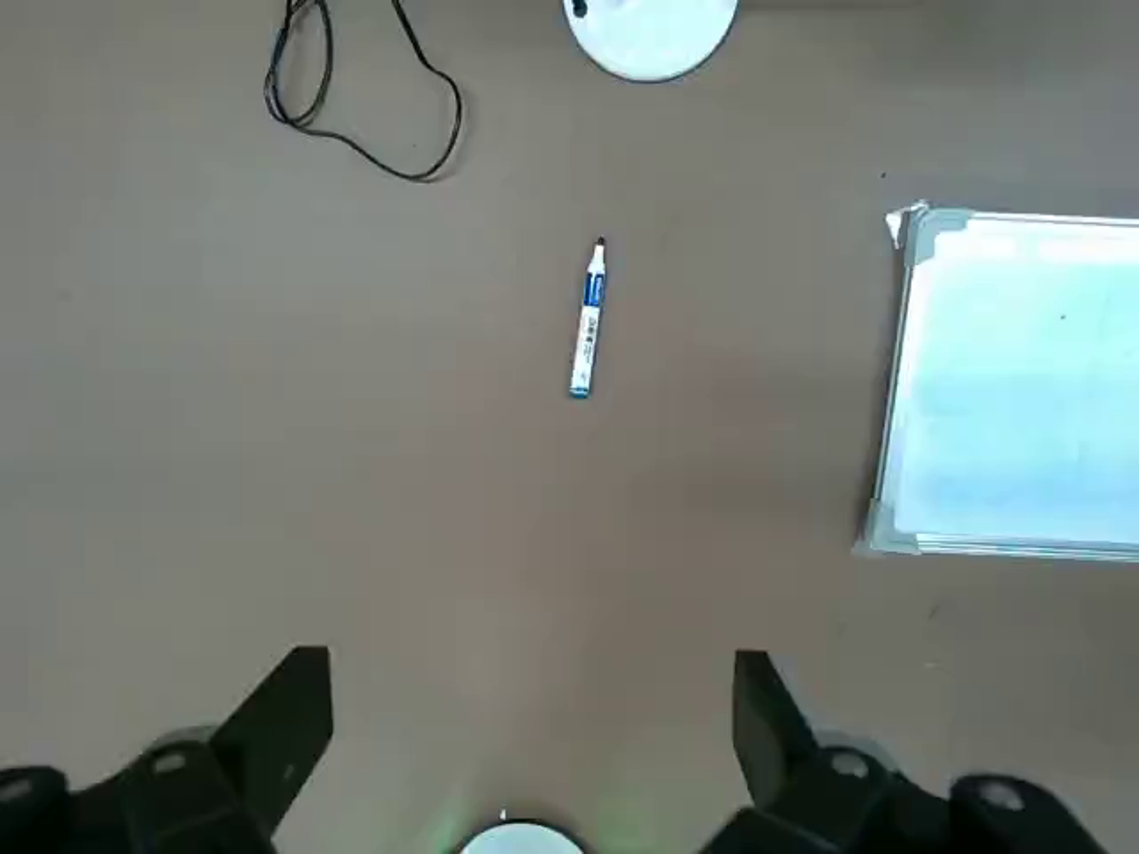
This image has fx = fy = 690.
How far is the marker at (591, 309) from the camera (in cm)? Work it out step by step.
True size ≈ 13.5 cm
Edges: (578, 398), (602, 239)
Size in the image = sqrt((602 - 578)^2 + (398 - 239)^2) = 161 px
Depth = focal length * true size / size in the image = 690 * 13.5 / 161 = 57.9 cm
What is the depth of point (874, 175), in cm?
56.7
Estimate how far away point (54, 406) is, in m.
0.63
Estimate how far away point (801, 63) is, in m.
0.55
